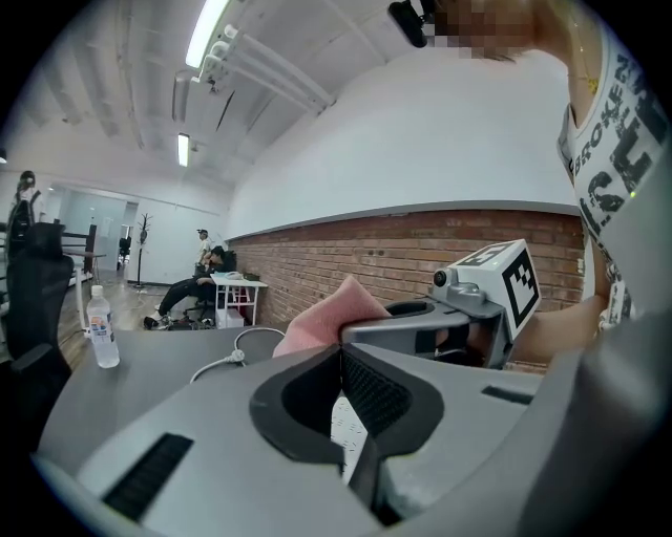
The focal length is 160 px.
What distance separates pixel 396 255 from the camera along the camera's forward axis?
0.900m

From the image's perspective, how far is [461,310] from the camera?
0.111 metres

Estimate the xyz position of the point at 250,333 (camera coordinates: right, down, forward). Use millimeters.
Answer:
(-379, 292, 611)

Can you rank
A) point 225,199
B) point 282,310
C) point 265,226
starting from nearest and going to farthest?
point 282,310
point 265,226
point 225,199

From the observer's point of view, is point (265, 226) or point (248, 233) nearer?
point (265, 226)

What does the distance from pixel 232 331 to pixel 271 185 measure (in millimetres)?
2058

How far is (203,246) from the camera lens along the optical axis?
10.785ft

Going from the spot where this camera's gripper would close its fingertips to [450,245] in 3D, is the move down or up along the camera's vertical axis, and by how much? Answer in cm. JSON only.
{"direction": "up", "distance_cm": 15.6}

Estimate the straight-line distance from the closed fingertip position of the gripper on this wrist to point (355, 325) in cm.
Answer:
1.4

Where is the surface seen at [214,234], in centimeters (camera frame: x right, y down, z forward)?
(-357.8, -92.6, 391.7)

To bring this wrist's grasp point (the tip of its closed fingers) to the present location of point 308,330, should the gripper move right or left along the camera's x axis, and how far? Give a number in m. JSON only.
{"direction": "left", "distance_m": 0.033}

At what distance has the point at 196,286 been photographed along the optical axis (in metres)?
2.064

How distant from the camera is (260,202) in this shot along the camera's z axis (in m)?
2.158

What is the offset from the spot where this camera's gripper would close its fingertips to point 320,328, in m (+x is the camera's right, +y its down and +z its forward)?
(-0.022, -0.002, 0.015)

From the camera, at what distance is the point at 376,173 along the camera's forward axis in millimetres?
876

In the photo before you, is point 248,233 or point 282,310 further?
point 248,233

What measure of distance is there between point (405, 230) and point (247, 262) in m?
2.736

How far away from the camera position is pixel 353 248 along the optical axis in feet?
3.662

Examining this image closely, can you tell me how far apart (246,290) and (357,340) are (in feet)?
7.046

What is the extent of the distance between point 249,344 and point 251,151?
374.0 cm

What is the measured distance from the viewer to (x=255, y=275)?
88.57 inches

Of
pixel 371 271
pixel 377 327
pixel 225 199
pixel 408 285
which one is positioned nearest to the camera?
pixel 377 327

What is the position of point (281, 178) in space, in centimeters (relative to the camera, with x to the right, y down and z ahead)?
(-69.2, -109.0, 177.6)

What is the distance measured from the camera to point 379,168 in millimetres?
864

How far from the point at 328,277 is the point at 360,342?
1.142 metres

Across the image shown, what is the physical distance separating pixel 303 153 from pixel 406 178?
130.8cm

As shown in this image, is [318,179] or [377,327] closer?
[377,327]
